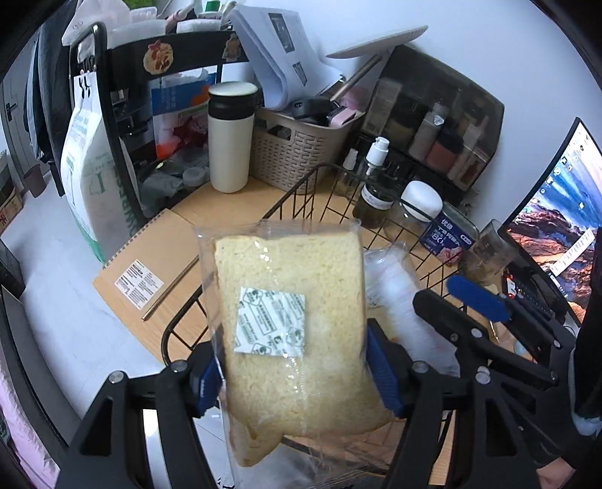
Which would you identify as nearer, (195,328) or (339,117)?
(195,328)

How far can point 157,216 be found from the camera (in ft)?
0.993

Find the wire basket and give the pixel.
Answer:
[301, 195]

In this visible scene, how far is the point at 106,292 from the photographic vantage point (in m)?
0.221

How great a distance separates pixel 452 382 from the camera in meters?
0.064

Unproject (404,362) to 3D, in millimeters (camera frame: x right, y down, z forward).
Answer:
(41, 41, 76)

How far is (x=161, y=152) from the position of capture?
0.453 m

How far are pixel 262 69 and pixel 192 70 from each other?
0.334 m

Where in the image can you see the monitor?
[564, 240]

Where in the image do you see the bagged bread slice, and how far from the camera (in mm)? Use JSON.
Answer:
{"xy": [297, 334], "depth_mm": 93}

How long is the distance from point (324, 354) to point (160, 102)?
579mm

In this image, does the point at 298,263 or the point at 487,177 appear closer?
the point at 298,263

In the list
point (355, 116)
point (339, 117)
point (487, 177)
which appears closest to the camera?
point (339, 117)

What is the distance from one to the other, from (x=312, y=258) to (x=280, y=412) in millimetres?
72

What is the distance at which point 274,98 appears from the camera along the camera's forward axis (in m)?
0.261

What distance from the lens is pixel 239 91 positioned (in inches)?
9.23

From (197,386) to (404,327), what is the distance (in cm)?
12.0

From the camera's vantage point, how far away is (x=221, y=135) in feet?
0.903

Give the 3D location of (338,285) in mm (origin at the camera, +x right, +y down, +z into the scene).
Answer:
(19, 13, 105)

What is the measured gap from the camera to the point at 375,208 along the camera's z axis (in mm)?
356
